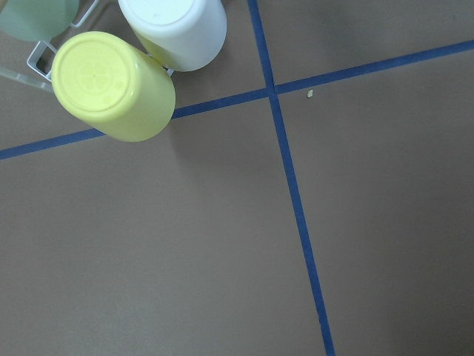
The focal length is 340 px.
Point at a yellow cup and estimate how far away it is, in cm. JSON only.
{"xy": [112, 87], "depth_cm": 21.5}
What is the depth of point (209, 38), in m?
0.256
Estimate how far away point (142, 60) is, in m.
0.229
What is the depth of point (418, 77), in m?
0.366
